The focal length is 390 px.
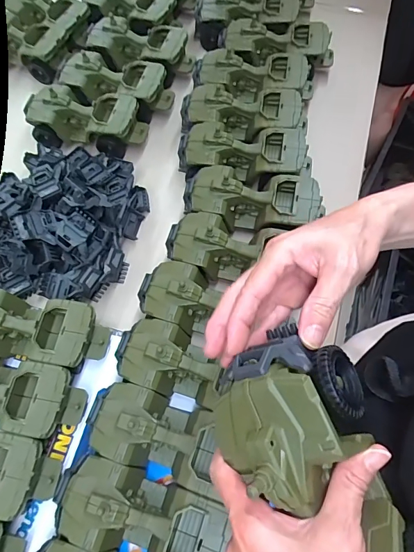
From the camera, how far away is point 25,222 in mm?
534

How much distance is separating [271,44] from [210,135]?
0.769 ft

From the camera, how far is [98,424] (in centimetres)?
42.3

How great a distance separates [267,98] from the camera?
23.72 inches

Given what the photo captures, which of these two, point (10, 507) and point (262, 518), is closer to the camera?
point (262, 518)

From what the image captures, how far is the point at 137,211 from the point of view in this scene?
58.2 centimetres

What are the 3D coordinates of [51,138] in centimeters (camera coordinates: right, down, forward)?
(-25.3, -22.4, 63.7)

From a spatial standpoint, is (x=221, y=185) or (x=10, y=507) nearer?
(x=10, y=507)

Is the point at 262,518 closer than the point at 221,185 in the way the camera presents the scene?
Yes

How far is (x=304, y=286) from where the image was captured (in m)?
0.290

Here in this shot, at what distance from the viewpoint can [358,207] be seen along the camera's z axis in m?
0.279

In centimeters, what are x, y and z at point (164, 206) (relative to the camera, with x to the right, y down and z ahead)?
(-6.5, -10.7, 59.9)

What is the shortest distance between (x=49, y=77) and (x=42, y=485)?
648 millimetres

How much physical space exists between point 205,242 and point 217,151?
15.0cm

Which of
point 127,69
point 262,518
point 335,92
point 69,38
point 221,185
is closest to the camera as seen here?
point 262,518

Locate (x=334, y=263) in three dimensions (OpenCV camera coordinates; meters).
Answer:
(0.081, -0.008, 0.250)

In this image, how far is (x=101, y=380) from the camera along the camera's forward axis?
51.0cm

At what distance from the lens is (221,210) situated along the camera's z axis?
20.54 inches

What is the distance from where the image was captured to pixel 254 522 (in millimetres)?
213

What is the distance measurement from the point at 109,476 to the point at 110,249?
0.919 ft

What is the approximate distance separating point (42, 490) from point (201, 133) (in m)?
0.493

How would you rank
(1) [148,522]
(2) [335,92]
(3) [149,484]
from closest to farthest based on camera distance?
(1) [148,522]
(3) [149,484]
(2) [335,92]

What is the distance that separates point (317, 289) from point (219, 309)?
2.71 inches
